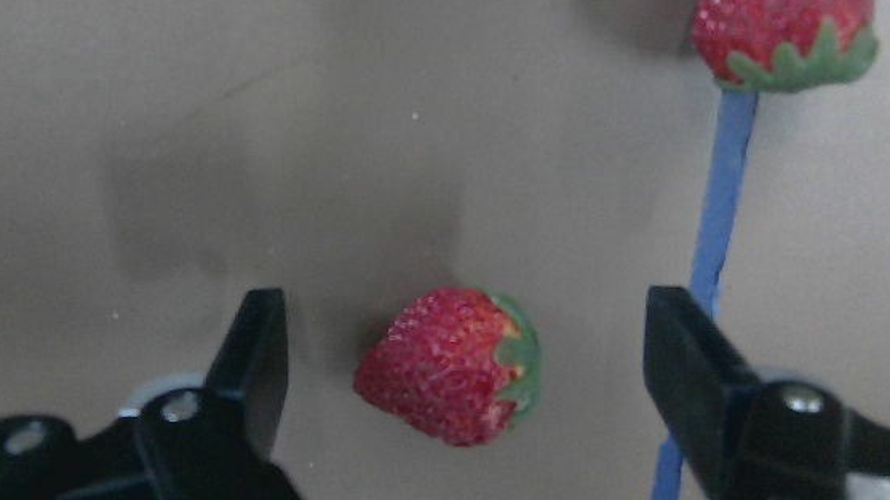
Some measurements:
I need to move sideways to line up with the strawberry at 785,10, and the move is 5.6 cm right.
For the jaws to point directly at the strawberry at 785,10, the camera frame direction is up.
